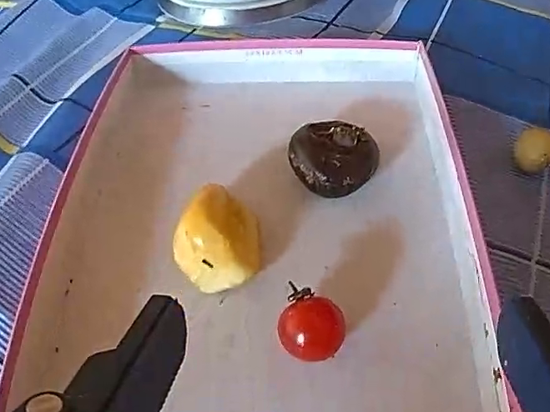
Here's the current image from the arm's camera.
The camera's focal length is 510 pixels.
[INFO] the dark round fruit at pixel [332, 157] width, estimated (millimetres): 44
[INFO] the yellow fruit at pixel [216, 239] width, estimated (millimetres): 39
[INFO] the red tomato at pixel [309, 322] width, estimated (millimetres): 26
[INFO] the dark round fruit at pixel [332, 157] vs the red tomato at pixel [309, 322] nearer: red tomato
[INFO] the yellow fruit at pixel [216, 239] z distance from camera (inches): 8.0
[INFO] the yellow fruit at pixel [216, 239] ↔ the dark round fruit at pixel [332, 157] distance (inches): 2.8
